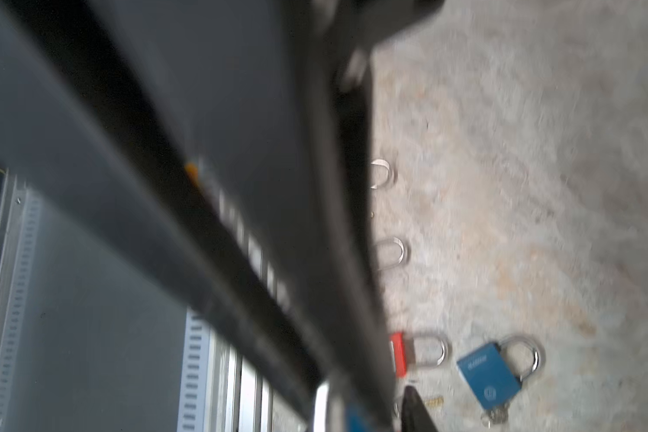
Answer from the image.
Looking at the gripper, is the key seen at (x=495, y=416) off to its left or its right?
Right.
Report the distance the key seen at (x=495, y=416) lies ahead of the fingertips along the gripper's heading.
Approximately 0.112 m.
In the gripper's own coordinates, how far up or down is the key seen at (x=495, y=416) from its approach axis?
0.175 m down.
